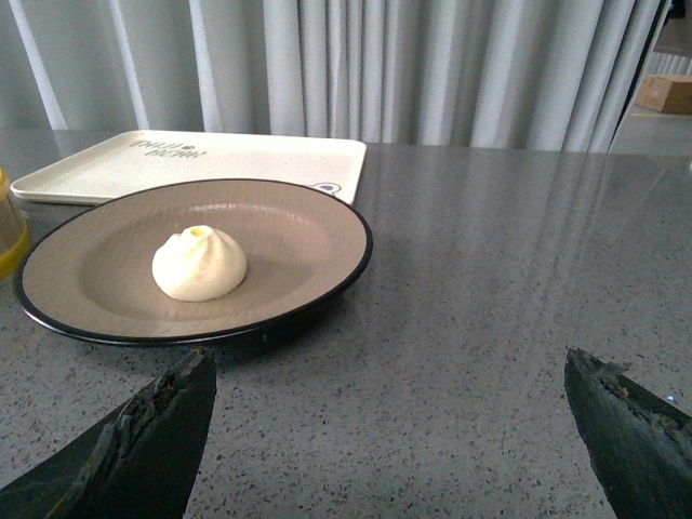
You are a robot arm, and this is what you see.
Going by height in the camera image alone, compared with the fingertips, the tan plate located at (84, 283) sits higher.
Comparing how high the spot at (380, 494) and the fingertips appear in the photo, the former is lower.
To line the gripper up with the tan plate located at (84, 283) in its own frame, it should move 0.169 meters left and 0.072 meters down.
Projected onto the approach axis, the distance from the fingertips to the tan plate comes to 0.145 meters.
